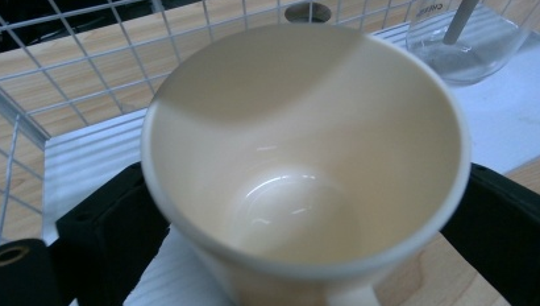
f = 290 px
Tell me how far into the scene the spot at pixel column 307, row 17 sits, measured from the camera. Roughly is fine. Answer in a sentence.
The spot at pixel column 307, row 17 appears at a camera distance of 12 inches.
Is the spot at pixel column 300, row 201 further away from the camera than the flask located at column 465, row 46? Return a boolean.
False
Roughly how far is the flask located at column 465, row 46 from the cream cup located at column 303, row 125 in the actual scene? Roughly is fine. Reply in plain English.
Straight-line distance, the flask located at column 465, row 46 to the cream cup located at column 303, row 125: 6 inches.
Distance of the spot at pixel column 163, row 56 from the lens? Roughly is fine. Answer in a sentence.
The estimated depth of the spot at pixel column 163, row 56 from the camera is 10 inches.
